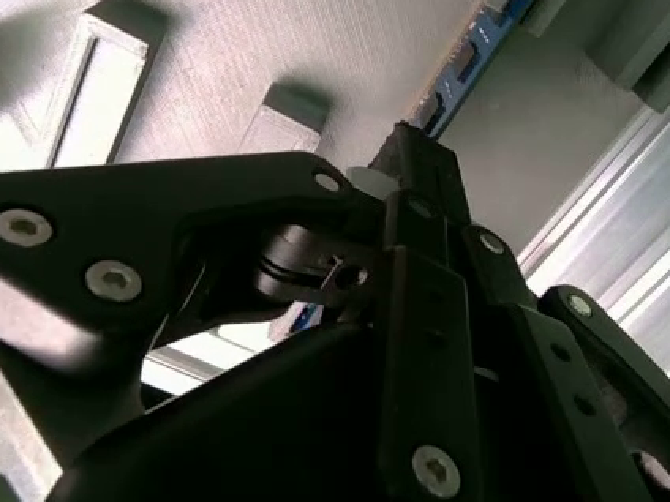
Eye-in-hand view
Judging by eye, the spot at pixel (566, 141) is 17 cm from the camera.
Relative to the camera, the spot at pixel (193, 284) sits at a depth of 10 cm.
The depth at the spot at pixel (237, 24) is 16 cm.
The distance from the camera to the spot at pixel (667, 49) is 13 cm.
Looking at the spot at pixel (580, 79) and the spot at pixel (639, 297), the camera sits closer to the spot at pixel (580, 79).
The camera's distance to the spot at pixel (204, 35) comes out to 16 cm.
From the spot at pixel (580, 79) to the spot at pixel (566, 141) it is 2 cm.
